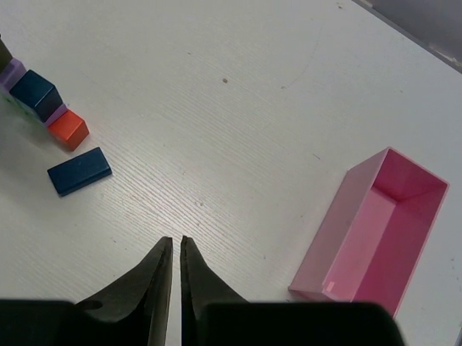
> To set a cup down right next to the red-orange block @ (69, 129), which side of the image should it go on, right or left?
left
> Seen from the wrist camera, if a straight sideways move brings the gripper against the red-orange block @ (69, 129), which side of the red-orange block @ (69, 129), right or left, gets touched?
right
